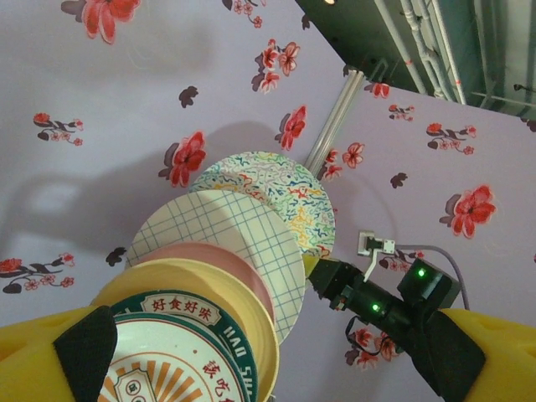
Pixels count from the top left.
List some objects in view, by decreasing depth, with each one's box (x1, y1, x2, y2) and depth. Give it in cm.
1. pink plate: [139, 242, 275, 322], 37.1 cm
2. yellow plate: [91, 259, 279, 402], 34.0 cm

